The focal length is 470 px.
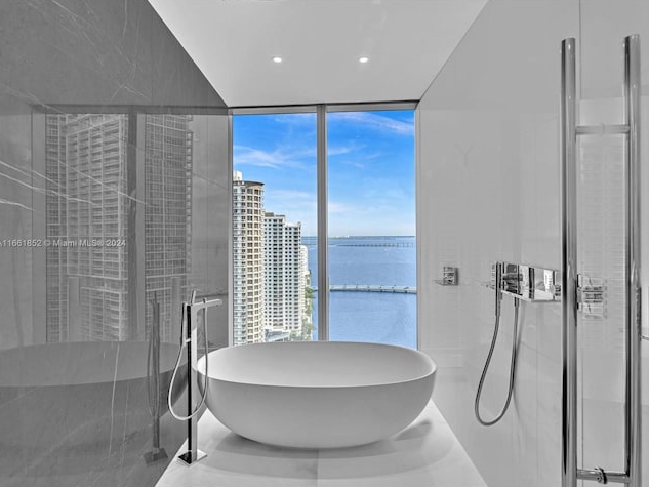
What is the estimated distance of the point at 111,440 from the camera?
6.32 ft

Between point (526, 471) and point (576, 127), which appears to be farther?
point (526, 471)

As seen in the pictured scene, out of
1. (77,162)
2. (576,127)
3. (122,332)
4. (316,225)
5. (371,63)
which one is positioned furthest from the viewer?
(316,225)

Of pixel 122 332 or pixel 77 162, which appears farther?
pixel 122 332

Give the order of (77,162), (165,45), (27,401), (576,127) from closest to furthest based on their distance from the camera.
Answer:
(576,127), (27,401), (77,162), (165,45)

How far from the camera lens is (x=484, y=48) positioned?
242cm

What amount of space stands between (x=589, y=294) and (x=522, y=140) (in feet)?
2.62

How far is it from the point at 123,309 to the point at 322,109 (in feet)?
9.15

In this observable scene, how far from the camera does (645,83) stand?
1185 millimetres

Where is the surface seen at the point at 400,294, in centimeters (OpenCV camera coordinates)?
(69, 46, 428)

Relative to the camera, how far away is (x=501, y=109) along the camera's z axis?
2.17 metres

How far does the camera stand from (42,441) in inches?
58.8

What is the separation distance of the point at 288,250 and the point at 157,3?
7.78 ft

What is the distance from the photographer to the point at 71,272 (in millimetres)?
1657

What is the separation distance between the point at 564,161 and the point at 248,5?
205 centimetres

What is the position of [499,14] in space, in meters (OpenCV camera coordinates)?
(0.82, -1.06, 2.21)

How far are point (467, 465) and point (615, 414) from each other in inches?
61.4

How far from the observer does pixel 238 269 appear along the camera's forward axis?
171 inches

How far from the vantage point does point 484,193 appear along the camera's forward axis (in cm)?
245

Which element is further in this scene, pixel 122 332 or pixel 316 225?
pixel 316 225

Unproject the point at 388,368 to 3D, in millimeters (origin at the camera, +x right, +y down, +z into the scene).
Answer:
(471, 926, 3503)

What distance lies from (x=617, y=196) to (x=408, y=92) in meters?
2.77

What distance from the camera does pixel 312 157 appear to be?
169 inches
